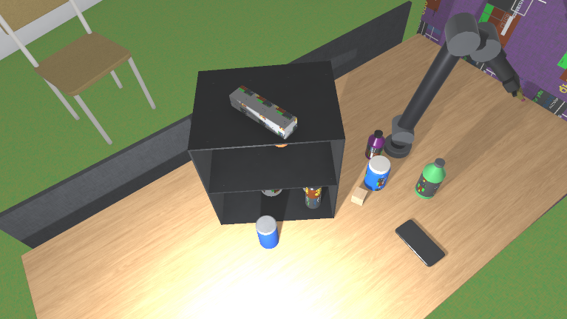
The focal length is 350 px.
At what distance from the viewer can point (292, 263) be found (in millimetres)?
1127

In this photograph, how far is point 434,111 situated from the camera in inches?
58.01

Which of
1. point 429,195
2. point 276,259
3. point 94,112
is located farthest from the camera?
point 94,112

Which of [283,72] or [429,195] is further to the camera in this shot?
[429,195]

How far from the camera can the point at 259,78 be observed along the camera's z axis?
101.4 centimetres

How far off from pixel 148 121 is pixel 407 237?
6.127 feet

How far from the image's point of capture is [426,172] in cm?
115.4

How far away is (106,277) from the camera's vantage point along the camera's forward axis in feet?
3.702

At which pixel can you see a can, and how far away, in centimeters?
(267,232), 106.4 centimeters

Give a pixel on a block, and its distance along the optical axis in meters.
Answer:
(359, 196), 1.211 meters

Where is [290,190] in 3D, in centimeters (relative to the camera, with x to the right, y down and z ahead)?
(2.4, 11.4, 128.1)

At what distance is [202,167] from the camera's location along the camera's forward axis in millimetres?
997

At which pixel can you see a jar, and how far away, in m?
(377, 172), 1.176 m

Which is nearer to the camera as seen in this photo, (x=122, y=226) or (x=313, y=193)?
(x=313, y=193)

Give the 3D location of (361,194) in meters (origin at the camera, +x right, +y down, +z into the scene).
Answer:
(0.268, 0.120, 1.216)

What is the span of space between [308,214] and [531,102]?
3.431ft

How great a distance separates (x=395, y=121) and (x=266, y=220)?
590 millimetres

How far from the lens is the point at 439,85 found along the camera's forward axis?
3.506 feet

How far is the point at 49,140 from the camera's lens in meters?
2.326

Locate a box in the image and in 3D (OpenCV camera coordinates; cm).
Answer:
(264, 112), at (-4.8, -11.7, 88.0)

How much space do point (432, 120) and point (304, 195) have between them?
62.6 cm
